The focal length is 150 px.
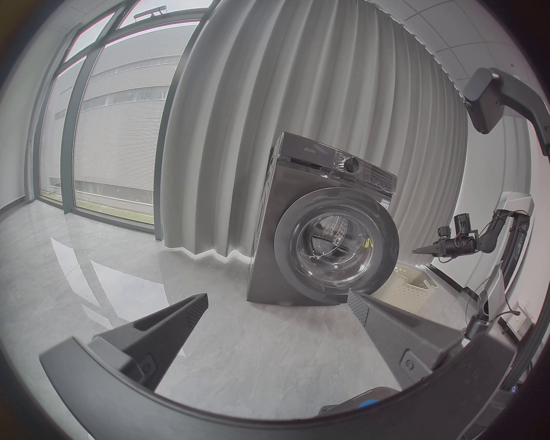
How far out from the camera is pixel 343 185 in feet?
1.84

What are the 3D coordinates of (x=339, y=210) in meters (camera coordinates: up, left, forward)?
(0.039, -0.261, 0.577)

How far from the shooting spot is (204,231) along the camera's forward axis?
38.41 inches

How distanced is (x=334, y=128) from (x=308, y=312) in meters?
1.18

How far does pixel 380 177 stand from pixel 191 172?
3.362ft

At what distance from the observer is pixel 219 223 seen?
39.19 inches

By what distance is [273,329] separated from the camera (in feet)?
2.04

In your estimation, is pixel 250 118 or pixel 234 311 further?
pixel 250 118

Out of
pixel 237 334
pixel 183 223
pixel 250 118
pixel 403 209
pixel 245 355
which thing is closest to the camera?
pixel 245 355

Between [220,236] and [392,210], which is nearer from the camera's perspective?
[220,236]

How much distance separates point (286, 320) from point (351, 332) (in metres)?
0.38

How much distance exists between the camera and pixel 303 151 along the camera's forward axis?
50.2 centimetres

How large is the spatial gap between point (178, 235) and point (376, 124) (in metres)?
1.72

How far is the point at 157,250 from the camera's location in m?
0.93

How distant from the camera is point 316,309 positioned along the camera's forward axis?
79.8 cm

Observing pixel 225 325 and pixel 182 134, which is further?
pixel 182 134

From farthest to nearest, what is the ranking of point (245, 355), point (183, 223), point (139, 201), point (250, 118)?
point (139, 201)
point (183, 223)
point (250, 118)
point (245, 355)

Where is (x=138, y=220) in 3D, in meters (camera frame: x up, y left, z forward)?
(-0.006, 1.291, 1.104)

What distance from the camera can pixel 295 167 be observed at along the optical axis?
1.715 feet

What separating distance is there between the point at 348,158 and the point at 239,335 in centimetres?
88.5

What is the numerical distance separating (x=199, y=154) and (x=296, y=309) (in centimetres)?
106.5

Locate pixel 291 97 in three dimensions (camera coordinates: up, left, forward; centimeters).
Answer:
(75.9, -10.5, 76.3)

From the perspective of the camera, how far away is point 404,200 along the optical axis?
1128mm
